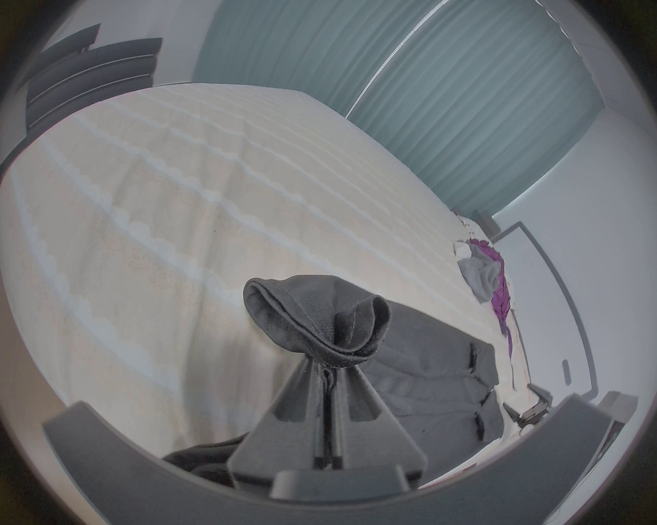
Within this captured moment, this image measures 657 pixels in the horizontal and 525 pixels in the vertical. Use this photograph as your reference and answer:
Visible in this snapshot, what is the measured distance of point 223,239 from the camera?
0.142m

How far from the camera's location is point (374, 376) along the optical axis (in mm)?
143

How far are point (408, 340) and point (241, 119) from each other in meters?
0.471

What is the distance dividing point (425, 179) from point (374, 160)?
3.667 ft

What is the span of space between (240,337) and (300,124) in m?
0.535

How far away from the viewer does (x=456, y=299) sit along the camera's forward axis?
0.360 meters

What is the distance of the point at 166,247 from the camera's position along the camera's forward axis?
10.9 centimetres

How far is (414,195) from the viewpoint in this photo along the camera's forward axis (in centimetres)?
65.0

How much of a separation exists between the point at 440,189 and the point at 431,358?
5.648ft

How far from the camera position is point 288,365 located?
121mm

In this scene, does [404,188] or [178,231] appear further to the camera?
[404,188]

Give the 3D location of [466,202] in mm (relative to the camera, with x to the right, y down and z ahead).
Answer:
(1371, -602, 1421)

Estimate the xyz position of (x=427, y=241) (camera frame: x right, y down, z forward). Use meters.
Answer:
(0.264, -0.057, 0.432)

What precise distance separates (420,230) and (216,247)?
1.547 feet

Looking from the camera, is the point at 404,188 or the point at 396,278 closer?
the point at 396,278

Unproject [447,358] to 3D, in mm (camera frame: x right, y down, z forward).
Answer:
(180, 144, 215)

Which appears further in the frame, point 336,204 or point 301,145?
point 301,145

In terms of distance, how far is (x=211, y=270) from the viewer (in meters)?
0.124

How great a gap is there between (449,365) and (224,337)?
0.961 ft

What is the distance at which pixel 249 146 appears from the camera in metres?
0.234

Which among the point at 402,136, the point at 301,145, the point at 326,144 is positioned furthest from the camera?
the point at 402,136

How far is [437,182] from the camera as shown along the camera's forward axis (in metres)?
1.365

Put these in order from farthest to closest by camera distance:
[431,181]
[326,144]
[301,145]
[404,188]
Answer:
[431,181] > [404,188] > [326,144] > [301,145]
